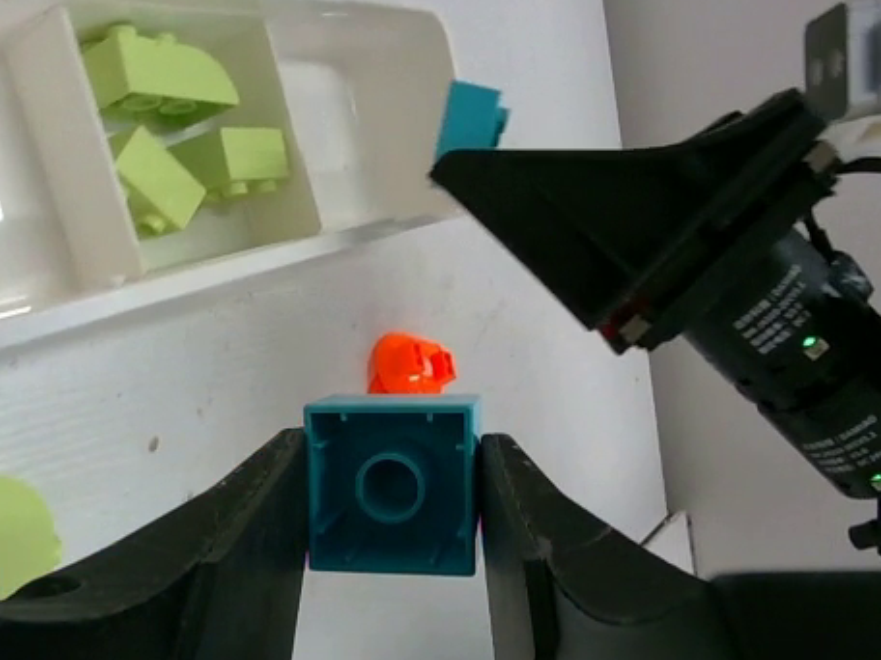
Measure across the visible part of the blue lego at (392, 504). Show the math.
Physical size ≈ 3.3 cm
Edges: (392, 398), (392, 572)
Size in pixels = 572 − 398 = 174 px
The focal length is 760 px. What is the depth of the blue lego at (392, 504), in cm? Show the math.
Distance from the camera = focal length × physical size / size in pixels = 760 × 3.3 / 174 = 14.4 cm
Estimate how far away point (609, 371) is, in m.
0.662
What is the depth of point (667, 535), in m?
0.741
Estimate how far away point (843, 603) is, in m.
0.033
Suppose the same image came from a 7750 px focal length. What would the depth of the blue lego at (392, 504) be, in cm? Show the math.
Distance from the camera = focal length × physical size / size in pixels = 7750 × 3.3 / 174 = 147.0 cm
